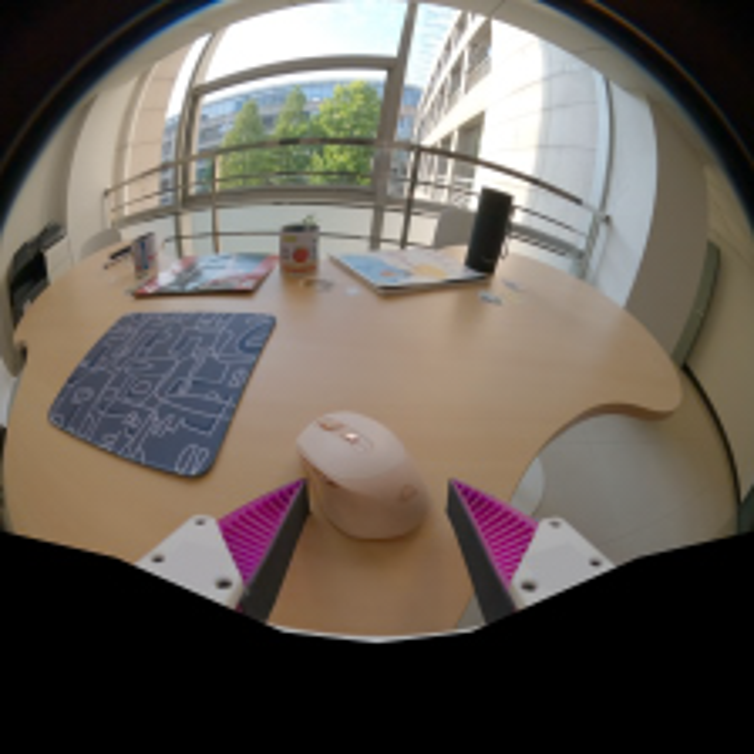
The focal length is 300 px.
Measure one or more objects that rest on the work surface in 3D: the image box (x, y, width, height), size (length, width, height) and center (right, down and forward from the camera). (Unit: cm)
- beige computer mouse: [296, 411, 135, 128], [9.7, 6.5, 3.9], [-1.3, 6.9, 19.6] cm

